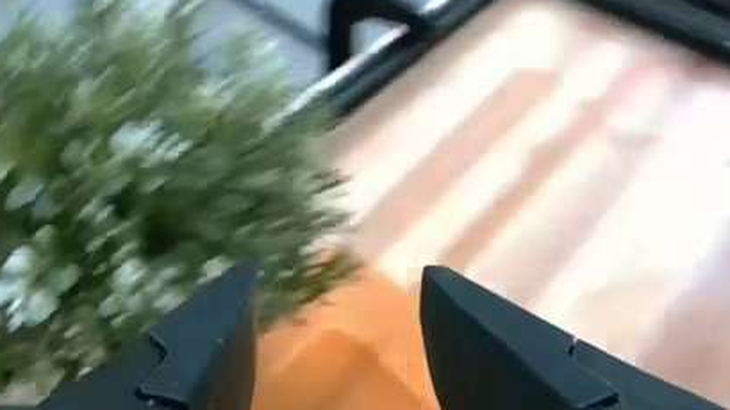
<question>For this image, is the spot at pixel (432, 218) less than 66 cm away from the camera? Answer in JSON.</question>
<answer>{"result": true}</answer>
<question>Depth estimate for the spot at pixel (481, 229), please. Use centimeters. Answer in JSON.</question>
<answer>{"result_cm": 39.3}</answer>
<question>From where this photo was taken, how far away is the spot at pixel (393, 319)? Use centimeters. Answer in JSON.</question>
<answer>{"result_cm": 35.4}</answer>
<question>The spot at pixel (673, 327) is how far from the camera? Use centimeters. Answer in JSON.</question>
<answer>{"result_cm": 35.5}</answer>
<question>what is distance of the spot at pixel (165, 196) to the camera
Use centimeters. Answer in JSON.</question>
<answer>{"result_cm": 17.7}</answer>
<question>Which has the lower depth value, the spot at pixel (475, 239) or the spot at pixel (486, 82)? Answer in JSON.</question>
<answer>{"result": "spot at pixel (475, 239)"}</answer>
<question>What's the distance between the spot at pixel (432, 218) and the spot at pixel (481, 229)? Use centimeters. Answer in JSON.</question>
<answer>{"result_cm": 3.2}</answer>
